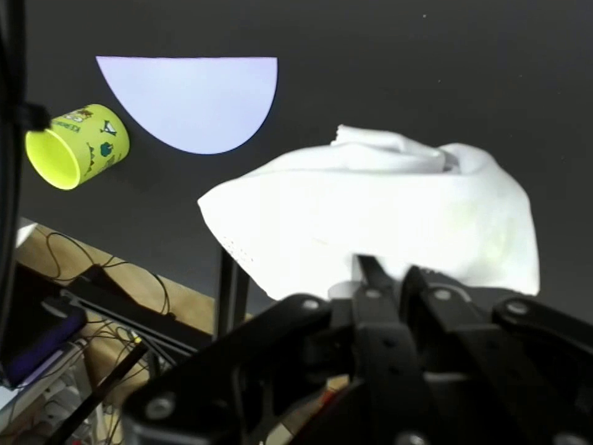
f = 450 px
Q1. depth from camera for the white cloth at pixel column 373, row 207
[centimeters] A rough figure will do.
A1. 16 centimeters or so.

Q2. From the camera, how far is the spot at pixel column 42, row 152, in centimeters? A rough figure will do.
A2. Roughly 60 centimeters from the viewpoint.

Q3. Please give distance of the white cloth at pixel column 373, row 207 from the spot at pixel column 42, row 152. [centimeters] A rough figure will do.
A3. I'd say 58 centimeters.

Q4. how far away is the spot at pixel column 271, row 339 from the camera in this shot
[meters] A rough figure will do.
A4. It's about 0.11 meters away.

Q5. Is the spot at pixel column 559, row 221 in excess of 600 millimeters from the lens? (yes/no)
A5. No.

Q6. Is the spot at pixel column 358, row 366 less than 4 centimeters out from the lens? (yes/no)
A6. No.

